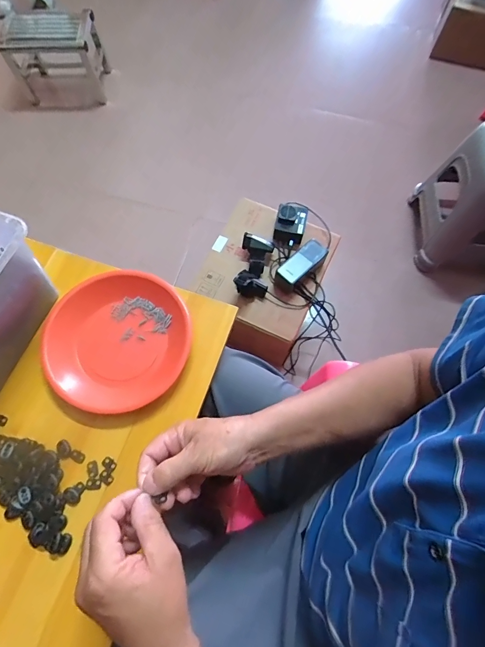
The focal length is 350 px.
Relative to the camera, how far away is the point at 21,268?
434mm

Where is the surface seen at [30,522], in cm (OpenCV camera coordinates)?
(-24.8, 23.3, 40.7)

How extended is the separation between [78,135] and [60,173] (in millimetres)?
203

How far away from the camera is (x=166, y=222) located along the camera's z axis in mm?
1279

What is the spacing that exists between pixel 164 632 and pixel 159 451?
0.474ft

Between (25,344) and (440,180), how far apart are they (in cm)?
121.1

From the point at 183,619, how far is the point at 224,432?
0.150m

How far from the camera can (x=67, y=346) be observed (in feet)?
1.515

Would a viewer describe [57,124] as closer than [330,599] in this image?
No

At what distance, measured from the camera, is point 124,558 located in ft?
0.928

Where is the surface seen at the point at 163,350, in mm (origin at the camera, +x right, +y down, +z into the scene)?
(-110, 37, 484)

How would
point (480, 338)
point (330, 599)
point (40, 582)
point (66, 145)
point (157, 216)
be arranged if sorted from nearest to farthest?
point (480, 338)
point (330, 599)
point (40, 582)
point (157, 216)
point (66, 145)

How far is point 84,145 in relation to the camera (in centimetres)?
141.4

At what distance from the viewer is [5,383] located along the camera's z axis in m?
0.471

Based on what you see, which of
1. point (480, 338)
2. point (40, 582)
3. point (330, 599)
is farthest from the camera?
point (40, 582)

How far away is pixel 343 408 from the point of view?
393mm

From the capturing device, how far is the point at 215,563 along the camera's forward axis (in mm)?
476

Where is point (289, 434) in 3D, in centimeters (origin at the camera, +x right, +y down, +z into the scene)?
(5.1, 11.9, 37.4)

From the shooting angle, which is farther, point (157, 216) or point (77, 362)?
point (157, 216)

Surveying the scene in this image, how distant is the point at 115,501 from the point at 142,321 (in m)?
0.248

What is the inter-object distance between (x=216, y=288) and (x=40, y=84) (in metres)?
1.224

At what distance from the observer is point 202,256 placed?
4.334ft

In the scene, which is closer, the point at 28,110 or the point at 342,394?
the point at 342,394
